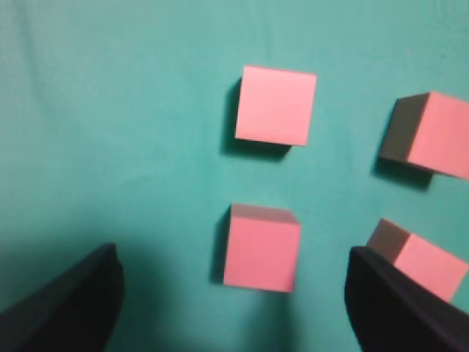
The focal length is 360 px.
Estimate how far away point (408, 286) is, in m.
0.09
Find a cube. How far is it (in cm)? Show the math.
Location: (262, 247)
Opposite edges: (227, 244), (296, 252)
Span in pixels = sqrt((296 - 227)^2 + (252 - 244)^2) = 69 px
Actual span ≈ 3.0 cm
Distance = focal length * actual span / span in pixels = 360 * 3.0 / 69 = 15.7 cm
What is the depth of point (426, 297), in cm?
8.0
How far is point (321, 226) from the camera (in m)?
0.18
